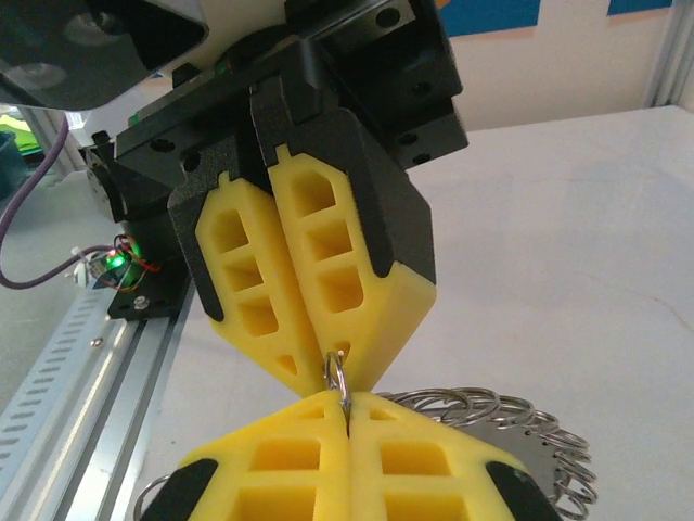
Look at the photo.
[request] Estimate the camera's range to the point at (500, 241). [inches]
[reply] approx. 17.2in
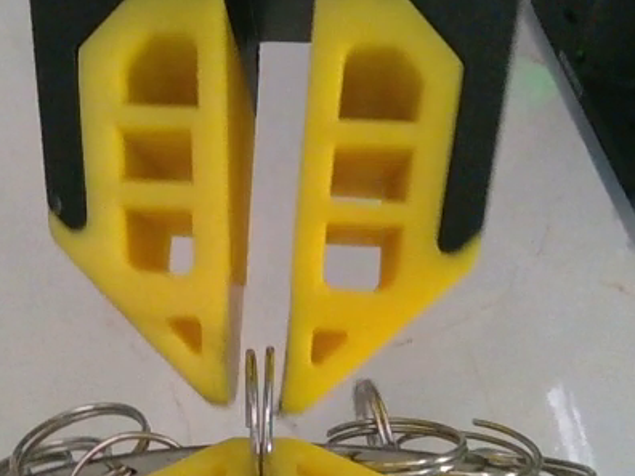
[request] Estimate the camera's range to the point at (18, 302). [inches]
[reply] approx. 12.5in
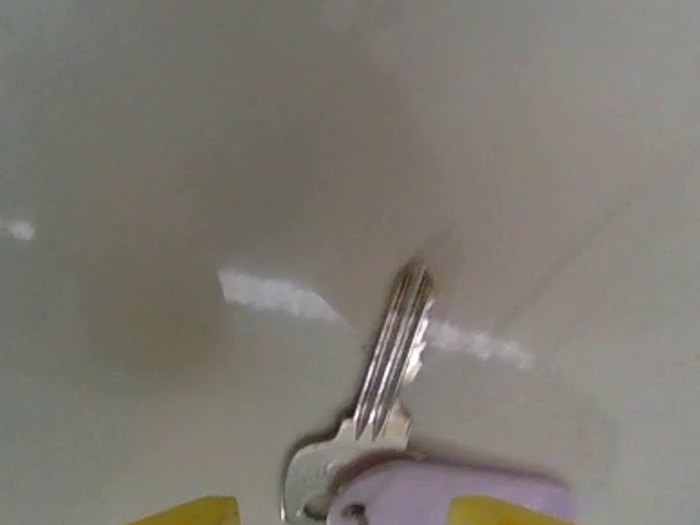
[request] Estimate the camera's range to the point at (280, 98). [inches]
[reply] approx. 3.5in
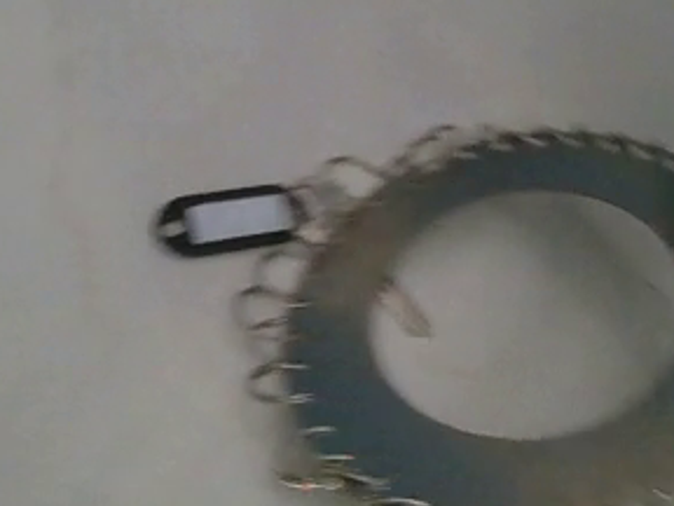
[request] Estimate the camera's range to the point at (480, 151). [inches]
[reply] approx. 11.8in
